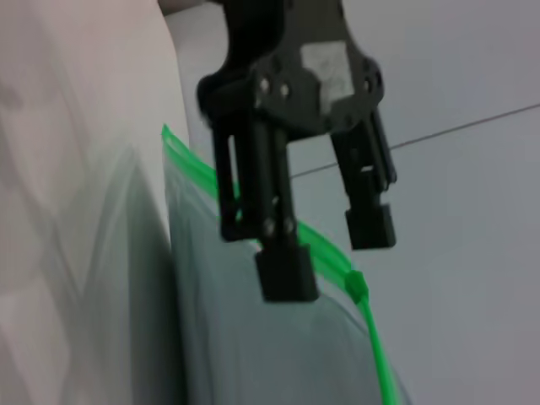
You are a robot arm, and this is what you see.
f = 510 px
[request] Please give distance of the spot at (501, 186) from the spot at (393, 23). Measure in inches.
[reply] 10 inches
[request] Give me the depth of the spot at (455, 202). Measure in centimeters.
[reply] 52 centimeters
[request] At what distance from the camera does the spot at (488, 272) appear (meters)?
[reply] 0.49 meters
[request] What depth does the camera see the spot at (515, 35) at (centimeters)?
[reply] 62 centimeters
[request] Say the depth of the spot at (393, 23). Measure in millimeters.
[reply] 657 millimeters
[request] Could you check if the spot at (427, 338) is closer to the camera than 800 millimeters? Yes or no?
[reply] yes
